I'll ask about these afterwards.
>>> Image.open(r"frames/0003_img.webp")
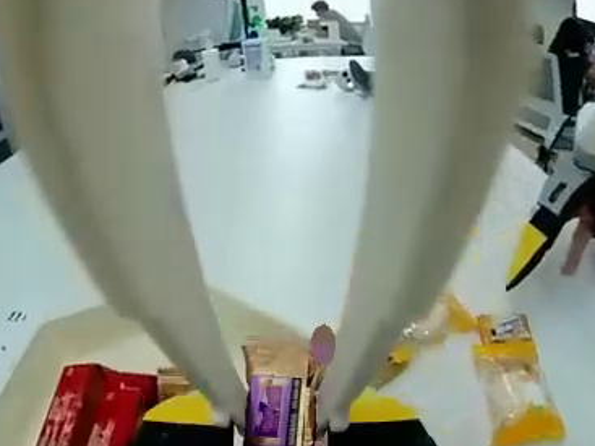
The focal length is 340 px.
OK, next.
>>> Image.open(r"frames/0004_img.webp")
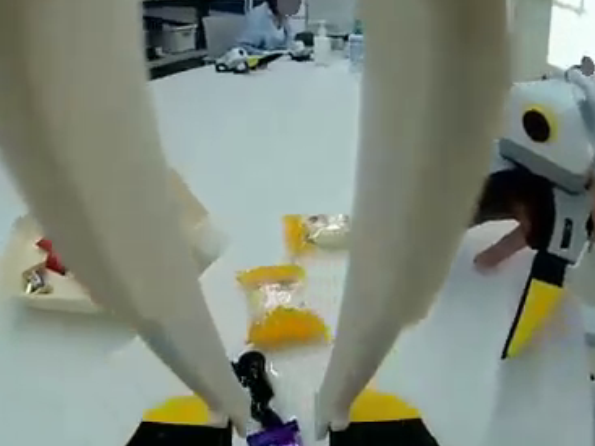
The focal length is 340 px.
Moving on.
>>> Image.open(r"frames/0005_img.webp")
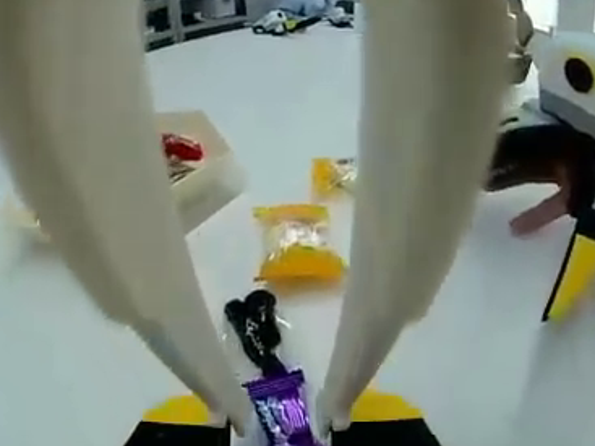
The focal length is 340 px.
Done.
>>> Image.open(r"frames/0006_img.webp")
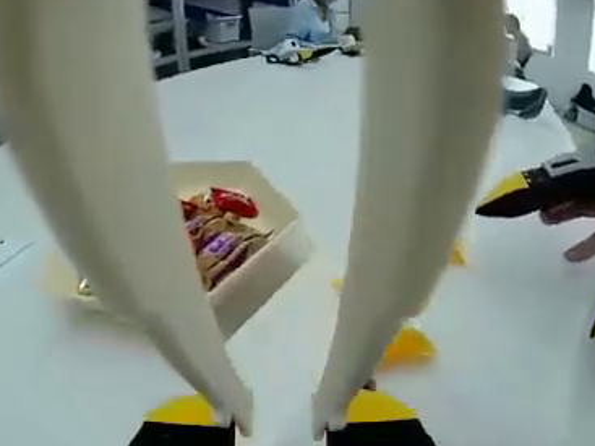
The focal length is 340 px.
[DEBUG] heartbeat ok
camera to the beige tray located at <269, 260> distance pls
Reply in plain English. The beige tray located at <269, 260> has a depth from the camera of 237mm.
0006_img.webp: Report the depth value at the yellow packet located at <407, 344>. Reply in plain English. The depth of the yellow packet located at <407, 344> is 176mm.
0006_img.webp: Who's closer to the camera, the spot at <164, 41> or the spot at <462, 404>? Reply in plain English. Between the spot at <164, 41> and the spot at <462, 404>, the one closer to the camera is the spot at <462, 404>.
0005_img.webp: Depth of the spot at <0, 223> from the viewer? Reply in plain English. The distance between the lens and the spot at <0, 223> is 243mm.
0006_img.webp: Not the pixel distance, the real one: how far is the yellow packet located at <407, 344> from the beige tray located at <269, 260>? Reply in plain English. Measured point to point, the yellow packet located at <407, 344> and the beige tray located at <269, 260> are 110mm apart.
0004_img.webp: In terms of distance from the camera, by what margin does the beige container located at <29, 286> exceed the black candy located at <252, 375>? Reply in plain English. Behind the black candy located at <252, 375>, at a greater camera distance, sits the beige container located at <29, 286>, by 43mm.
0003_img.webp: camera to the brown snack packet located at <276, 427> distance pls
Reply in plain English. The brown snack packet located at <276, 427> appears at a camera distance of 87mm.
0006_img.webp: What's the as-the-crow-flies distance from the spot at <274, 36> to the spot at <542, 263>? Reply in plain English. The Euclidean distance from the spot at <274, 36> to the spot at <542, 263> measures 2455mm.
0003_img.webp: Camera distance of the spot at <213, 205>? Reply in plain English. The spot at <213, 205> has a depth from the camera of 355mm.
